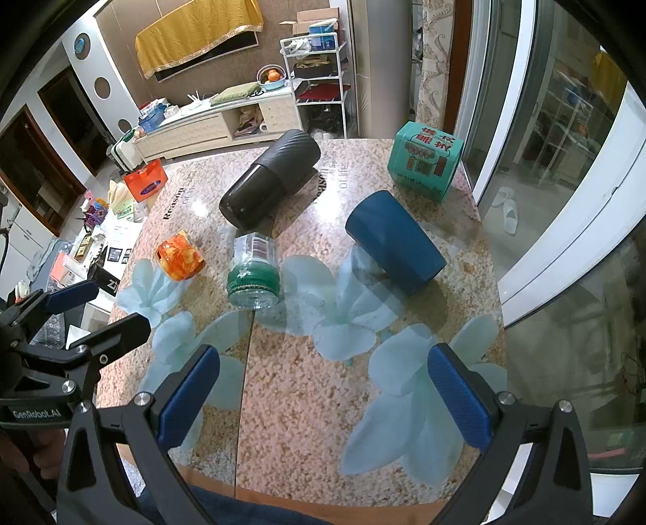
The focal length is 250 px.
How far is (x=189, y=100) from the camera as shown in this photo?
1573 mm

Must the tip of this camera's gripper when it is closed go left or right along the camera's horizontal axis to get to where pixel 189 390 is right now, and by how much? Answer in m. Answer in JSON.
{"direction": "left", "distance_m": 0.054}

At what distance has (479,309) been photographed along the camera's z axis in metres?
0.27

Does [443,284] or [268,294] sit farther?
[443,284]

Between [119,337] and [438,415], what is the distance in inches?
11.76

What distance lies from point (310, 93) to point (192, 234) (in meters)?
1.48

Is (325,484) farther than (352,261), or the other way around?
(352,261)

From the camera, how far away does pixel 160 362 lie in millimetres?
293

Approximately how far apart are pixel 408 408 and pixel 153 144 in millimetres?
2611

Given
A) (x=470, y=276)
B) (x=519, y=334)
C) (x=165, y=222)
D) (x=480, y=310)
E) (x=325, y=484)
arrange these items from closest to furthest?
(x=325, y=484), (x=480, y=310), (x=470, y=276), (x=165, y=222), (x=519, y=334)

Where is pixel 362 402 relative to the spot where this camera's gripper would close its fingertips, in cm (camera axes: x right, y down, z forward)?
(4.0, 10.6, 11.8)

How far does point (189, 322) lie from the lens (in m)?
0.32

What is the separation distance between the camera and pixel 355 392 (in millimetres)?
254

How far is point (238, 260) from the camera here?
0.28 meters

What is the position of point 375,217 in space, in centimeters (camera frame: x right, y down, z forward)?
(5.6, -6.4, 26.9)

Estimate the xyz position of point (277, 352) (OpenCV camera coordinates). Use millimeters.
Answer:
(-57, 94, 285)

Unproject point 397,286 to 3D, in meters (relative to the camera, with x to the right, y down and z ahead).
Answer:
(0.091, 0.015, 0.303)

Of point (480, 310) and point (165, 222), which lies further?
point (165, 222)

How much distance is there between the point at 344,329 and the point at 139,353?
1.079ft

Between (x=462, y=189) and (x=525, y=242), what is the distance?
1.14m

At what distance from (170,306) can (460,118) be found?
161.3cm

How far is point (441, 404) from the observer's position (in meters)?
0.23

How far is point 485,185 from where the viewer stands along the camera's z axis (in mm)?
881

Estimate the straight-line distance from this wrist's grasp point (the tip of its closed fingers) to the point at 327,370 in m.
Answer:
0.16

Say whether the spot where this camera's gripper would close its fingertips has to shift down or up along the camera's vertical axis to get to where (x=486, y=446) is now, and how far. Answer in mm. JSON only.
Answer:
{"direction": "down", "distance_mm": 18}

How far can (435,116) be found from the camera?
1.11m

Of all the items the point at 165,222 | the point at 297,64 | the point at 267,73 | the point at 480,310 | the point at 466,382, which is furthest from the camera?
the point at 267,73
